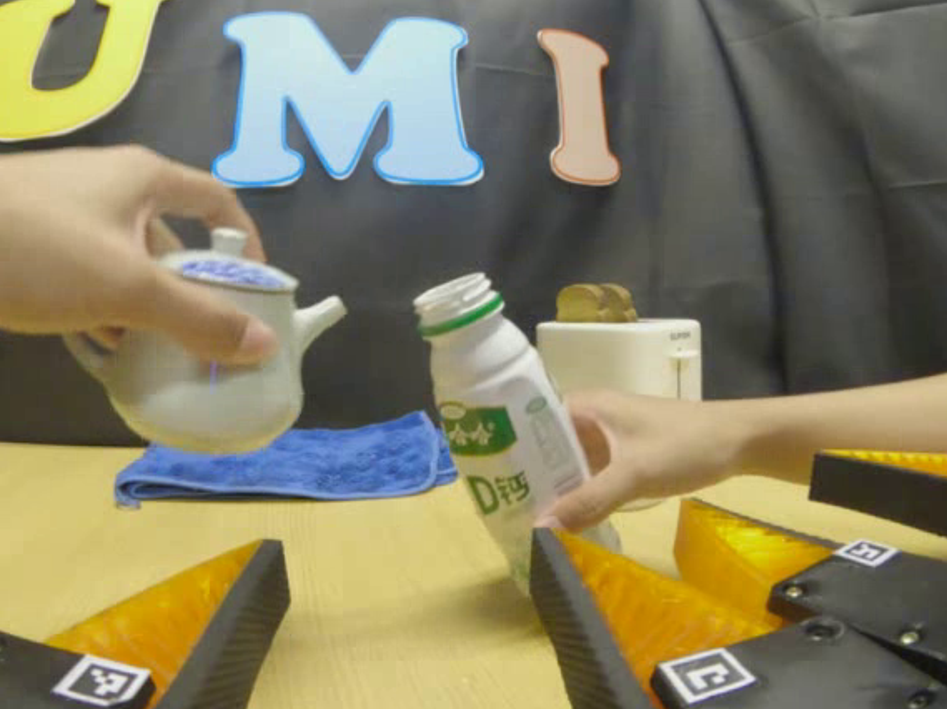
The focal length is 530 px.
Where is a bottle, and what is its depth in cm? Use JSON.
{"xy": [496, 395], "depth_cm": 22.1}
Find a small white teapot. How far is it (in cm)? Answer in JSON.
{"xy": [200, 406], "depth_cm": 17.1}
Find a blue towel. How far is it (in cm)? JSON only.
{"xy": [376, 461], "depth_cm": 54.9}
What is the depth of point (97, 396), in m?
0.65
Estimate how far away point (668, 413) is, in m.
0.24
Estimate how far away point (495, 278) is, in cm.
76.7
